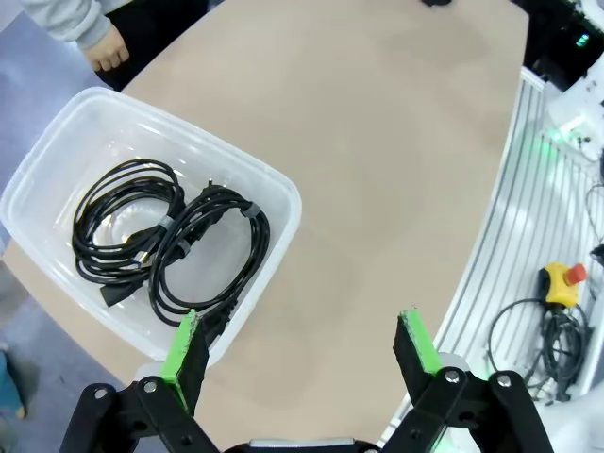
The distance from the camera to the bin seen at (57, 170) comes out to three hundred sixty-three millimetres.
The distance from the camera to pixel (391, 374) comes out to three hundred ninety millimetres.
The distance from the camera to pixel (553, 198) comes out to six hundred sixty-four millimetres.
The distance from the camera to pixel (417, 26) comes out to five hundred eighty-one millimetres.
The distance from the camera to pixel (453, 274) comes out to four hundred thirty-four millimetres.
